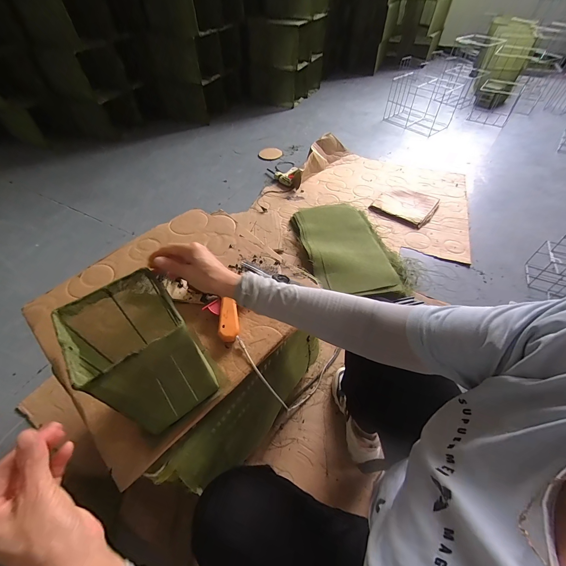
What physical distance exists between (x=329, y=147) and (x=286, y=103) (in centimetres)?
101.5

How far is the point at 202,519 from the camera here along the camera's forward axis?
0.326 metres

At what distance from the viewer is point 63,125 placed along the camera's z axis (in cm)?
196.0

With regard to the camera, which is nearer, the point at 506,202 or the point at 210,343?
the point at 210,343

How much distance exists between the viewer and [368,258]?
1.176 metres

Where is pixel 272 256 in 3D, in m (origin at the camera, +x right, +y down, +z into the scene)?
(-0.030, -0.076, 0.794)

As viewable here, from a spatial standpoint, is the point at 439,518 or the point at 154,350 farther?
the point at 154,350

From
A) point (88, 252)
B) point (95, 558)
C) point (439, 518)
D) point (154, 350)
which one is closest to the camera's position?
point (95, 558)

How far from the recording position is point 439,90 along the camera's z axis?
207.9cm

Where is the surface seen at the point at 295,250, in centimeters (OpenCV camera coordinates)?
(5.8, -14.9, 126.9)

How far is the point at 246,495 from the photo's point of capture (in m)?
0.359

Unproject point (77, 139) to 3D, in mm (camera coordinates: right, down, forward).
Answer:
(-1533, -1069, 2063)

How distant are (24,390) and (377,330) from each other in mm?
1150

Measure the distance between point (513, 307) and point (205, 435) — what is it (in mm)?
567

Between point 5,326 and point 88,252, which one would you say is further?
point 88,252

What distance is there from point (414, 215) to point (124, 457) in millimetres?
1471

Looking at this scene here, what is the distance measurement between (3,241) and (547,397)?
199.2 centimetres

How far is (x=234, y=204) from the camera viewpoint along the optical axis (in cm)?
158.1

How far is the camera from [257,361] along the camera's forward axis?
0.595m

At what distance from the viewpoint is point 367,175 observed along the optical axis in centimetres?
167.9

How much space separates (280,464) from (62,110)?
99.46 inches

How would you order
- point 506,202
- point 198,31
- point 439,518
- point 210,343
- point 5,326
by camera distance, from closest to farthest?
point 439,518 → point 210,343 → point 5,326 → point 506,202 → point 198,31

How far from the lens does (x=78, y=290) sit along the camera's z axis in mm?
725
